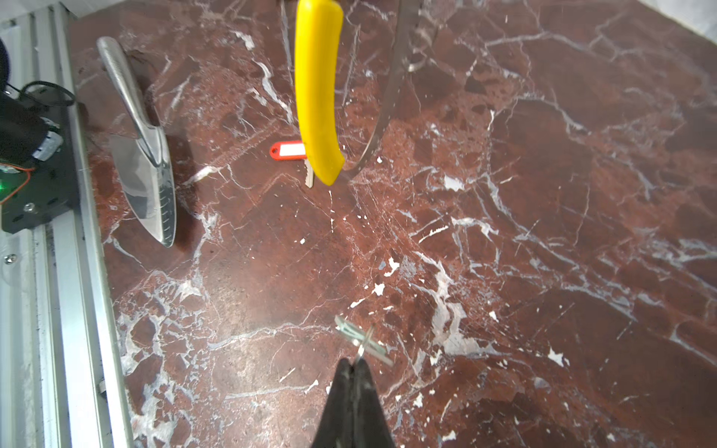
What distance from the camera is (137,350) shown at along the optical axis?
0.22 metres

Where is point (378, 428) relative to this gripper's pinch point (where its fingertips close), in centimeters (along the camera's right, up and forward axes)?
(0.8, 0.4, -3.3)

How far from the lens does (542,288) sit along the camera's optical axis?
0.697 feet

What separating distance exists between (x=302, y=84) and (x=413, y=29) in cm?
34.7

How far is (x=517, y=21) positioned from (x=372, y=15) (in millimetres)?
194

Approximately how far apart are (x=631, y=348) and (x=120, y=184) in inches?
19.72

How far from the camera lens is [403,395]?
0.629ft

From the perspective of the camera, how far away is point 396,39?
33.6cm

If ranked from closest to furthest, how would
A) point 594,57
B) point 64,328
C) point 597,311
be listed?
point 597,311 < point 64,328 < point 594,57

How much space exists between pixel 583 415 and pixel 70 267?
459 millimetres

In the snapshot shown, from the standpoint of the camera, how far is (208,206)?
0.26 m

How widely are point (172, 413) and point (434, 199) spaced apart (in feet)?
0.92

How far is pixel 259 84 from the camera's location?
0.33 m

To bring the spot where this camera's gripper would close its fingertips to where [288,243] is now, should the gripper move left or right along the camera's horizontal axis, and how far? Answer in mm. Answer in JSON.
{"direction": "left", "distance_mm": 58}

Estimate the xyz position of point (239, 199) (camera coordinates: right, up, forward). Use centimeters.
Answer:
(-11.5, 2.5, 26.4)

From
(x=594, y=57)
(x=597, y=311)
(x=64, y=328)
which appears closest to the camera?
(x=597, y=311)

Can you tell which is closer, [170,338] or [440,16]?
[170,338]

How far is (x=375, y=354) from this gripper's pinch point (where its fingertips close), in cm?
11.5

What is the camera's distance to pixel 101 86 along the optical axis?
0.34 metres

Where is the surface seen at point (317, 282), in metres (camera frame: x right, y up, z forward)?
(-0.029, -0.047, 0.227)

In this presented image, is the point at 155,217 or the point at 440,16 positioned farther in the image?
the point at 440,16

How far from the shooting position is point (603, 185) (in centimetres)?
24.2

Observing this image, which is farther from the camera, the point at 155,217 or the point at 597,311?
the point at 155,217

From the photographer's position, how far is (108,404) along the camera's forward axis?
20.6 cm

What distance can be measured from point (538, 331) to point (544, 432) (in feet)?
0.21

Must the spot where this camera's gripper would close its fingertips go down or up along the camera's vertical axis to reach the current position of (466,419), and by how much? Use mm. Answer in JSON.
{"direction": "down", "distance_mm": 82}

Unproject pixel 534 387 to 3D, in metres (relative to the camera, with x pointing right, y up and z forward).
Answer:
(0.139, -0.113, 0.188)
